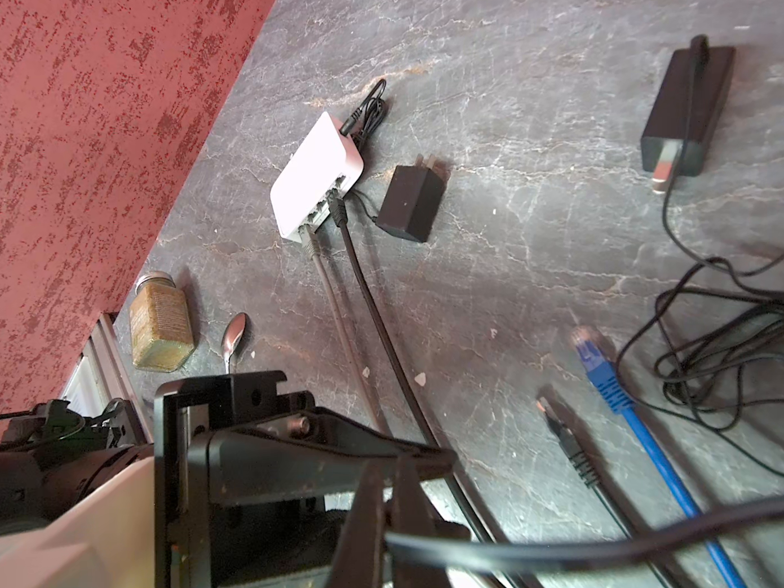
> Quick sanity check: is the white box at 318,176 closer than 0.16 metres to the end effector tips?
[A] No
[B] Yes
[A]
